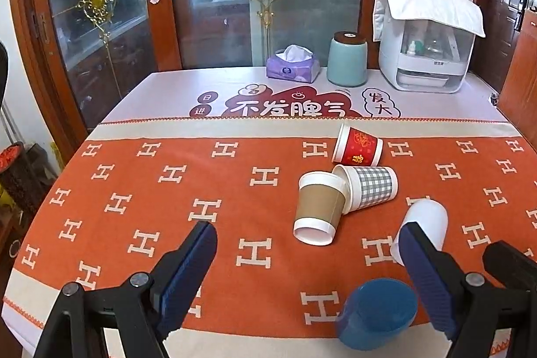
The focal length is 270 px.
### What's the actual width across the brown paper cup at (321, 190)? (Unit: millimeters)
Roughly 60 millimeters.

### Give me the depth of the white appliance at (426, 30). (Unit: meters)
Roughly 0.643 meters.

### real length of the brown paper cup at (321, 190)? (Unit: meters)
Roughly 0.102 meters.

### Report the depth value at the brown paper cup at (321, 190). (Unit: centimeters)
Roughly 36.1 centimeters.

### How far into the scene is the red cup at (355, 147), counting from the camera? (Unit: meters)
Roughly 0.451 meters.

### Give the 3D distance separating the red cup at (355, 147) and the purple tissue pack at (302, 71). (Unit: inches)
Roughly 14.3 inches.

